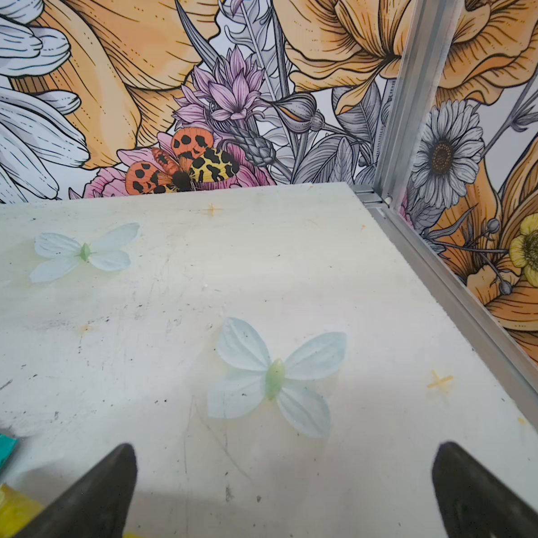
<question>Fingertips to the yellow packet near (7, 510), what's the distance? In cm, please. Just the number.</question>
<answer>15.1</answer>
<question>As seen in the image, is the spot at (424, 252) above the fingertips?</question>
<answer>yes</answer>
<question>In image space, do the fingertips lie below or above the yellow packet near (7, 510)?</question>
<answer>above</answer>
